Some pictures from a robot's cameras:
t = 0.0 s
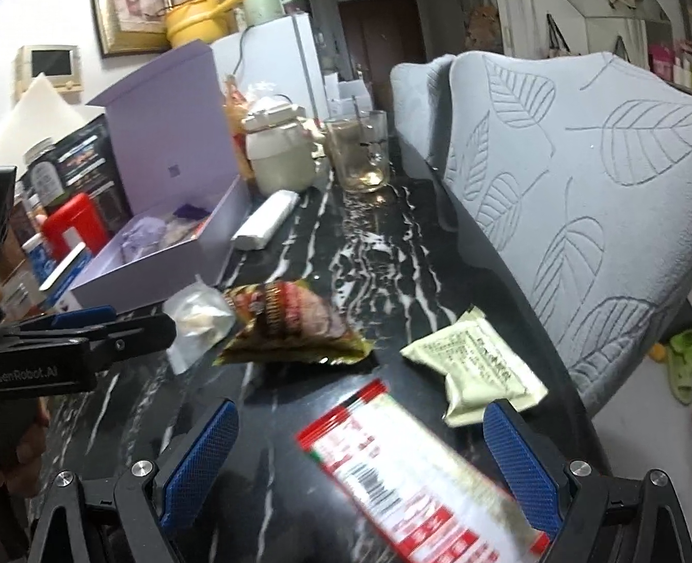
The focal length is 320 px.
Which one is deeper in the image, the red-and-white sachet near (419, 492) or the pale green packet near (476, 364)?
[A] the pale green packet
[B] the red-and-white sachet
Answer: [A] the pale green packet
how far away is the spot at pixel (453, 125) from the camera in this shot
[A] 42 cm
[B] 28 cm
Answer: [A] 42 cm
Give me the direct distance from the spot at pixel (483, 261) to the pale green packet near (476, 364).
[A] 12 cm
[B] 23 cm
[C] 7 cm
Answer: [A] 12 cm
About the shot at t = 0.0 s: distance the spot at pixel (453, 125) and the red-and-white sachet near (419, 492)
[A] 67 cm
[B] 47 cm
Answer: [B] 47 cm
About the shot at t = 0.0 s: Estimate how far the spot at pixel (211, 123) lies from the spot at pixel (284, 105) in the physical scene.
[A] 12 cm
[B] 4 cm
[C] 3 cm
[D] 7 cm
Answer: [A] 12 cm
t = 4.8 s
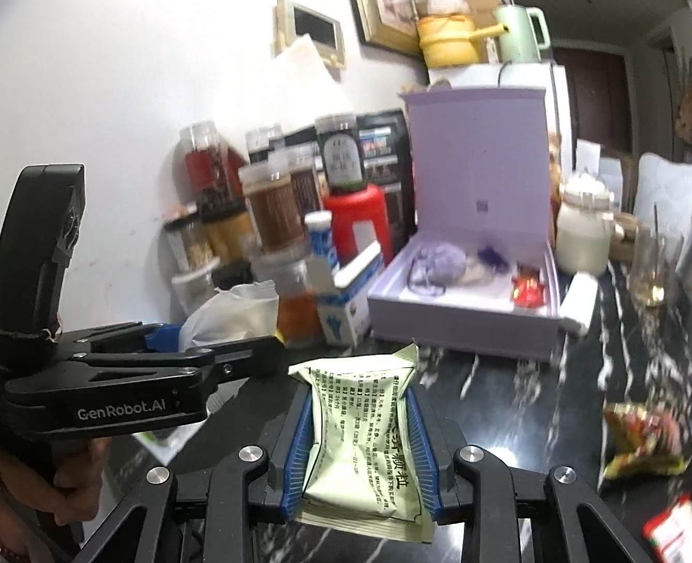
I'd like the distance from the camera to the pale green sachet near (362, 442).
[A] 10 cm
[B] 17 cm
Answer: [A] 10 cm
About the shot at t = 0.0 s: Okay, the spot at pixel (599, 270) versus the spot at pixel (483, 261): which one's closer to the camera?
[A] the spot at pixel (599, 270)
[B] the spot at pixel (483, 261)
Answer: [A] the spot at pixel (599, 270)
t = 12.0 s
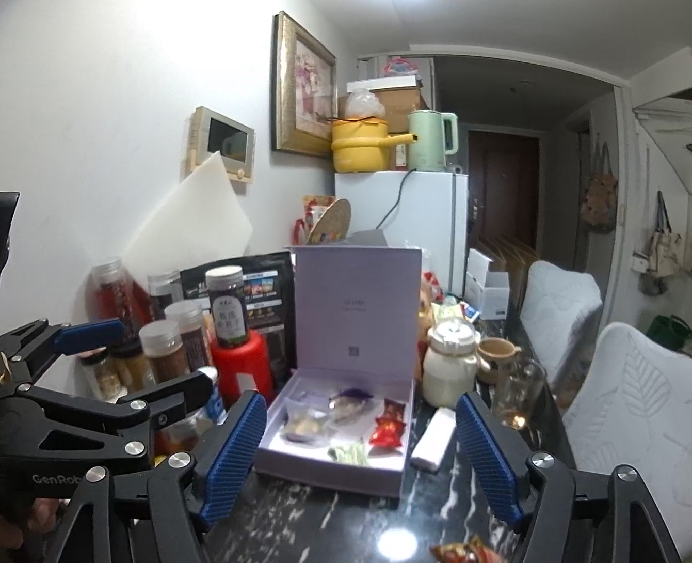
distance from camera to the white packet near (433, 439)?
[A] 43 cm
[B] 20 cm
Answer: [A] 43 cm
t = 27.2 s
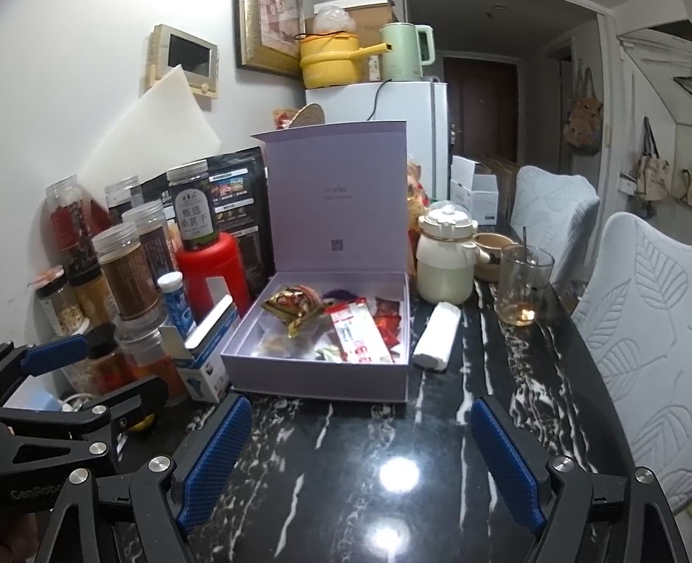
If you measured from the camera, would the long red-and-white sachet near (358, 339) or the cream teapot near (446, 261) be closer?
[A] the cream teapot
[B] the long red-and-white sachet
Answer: [B] the long red-and-white sachet
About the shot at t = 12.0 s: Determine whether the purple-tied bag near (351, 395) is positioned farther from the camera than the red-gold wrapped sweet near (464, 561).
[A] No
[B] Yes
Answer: [B] Yes
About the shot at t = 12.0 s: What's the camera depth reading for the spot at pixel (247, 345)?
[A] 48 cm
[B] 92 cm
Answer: [A] 48 cm
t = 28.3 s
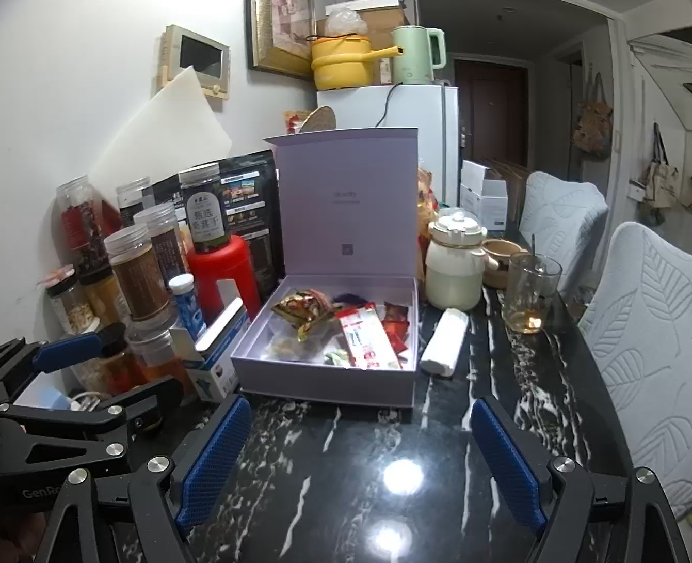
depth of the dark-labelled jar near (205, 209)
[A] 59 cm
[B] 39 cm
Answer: [B] 39 cm
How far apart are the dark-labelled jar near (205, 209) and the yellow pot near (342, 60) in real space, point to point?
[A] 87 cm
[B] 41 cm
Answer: [A] 87 cm
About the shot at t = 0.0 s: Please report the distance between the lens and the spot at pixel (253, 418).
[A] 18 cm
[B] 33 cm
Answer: [A] 18 cm
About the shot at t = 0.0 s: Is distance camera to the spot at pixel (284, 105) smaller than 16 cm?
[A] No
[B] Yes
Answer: [A] No
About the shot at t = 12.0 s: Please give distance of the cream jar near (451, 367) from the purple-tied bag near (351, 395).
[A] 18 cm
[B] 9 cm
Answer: [A] 18 cm
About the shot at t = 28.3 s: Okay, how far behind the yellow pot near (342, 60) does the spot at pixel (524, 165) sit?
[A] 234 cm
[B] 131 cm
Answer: [A] 234 cm
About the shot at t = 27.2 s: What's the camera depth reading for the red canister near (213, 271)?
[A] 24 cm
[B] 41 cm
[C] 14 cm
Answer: [B] 41 cm
